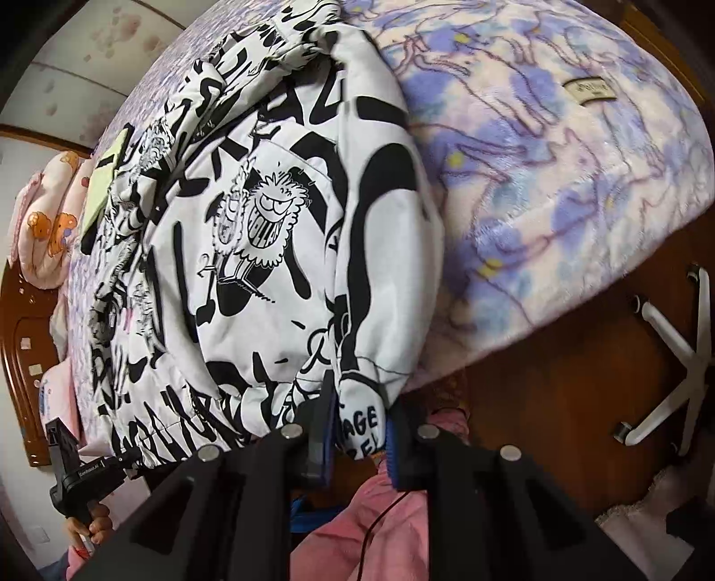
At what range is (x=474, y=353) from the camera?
0.460 feet

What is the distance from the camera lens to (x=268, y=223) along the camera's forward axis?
15.8 centimetres

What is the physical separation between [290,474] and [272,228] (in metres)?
0.14

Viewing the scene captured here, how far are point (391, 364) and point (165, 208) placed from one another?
10.04 inches

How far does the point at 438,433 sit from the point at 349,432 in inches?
1.28

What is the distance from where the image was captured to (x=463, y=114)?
12.5cm

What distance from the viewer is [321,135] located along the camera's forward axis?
0.15 meters

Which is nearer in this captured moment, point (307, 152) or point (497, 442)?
point (307, 152)

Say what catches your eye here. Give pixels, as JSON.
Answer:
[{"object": "wooden headboard", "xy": [18, 340]}, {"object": "bed", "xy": [559, 179]}]

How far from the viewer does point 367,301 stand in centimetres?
9.9

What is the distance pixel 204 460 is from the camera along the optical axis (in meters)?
0.06

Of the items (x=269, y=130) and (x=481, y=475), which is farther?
(x=269, y=130)

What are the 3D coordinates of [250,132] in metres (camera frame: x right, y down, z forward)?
(-0.086, -0.140, 0.174)

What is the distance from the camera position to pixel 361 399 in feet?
0.30

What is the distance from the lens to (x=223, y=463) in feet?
0.21

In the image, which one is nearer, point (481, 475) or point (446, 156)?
point (481, 475)

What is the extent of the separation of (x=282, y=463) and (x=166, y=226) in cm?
23.4

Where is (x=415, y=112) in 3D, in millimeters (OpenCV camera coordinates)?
(35, -119, 132)
